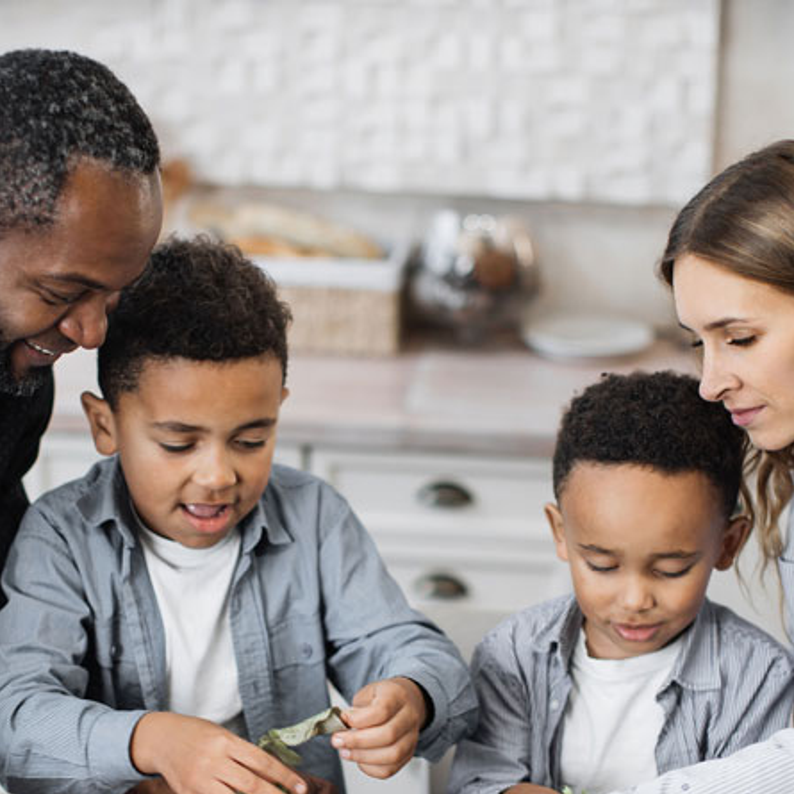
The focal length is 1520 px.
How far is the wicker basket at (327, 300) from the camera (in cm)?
313.1
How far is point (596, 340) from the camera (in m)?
3.242
